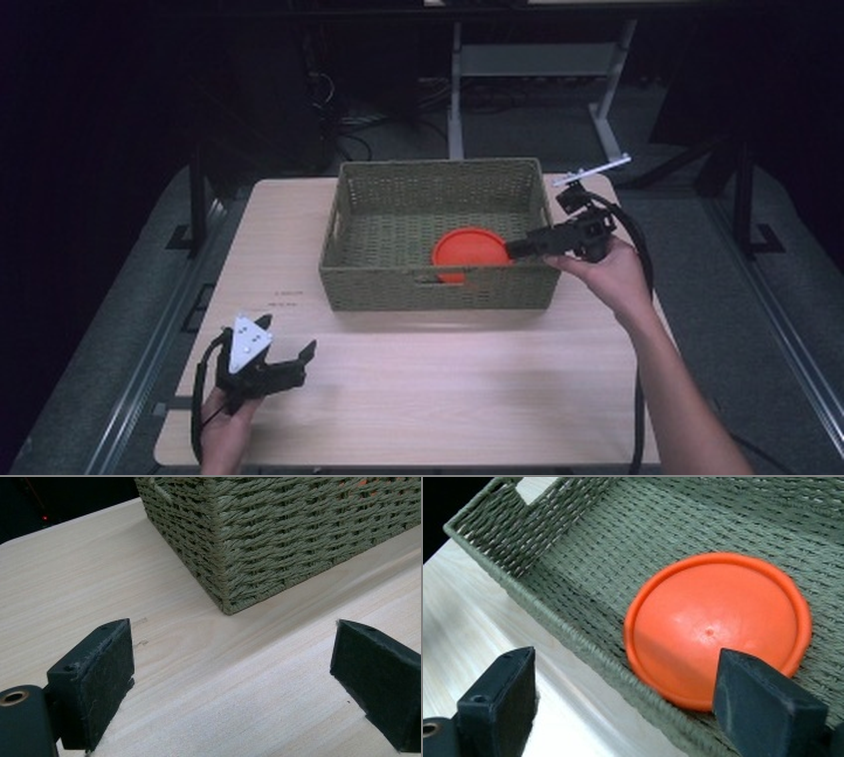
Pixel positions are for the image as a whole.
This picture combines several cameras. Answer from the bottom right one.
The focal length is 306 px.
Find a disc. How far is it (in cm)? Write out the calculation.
Pixel: (715, 624)
Opposite edges: (629, 663), (800, 591)
Span in the image = √((800 - 629)² + (663 - 591)²) = 186 px
Real span ≈ 14.8 cm
Depth = focal length × real span / span in the image = 306 × 14.8 / 186 = 24.3 cm
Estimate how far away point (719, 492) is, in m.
0.345
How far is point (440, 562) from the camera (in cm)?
52.6
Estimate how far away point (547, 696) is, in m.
0.321
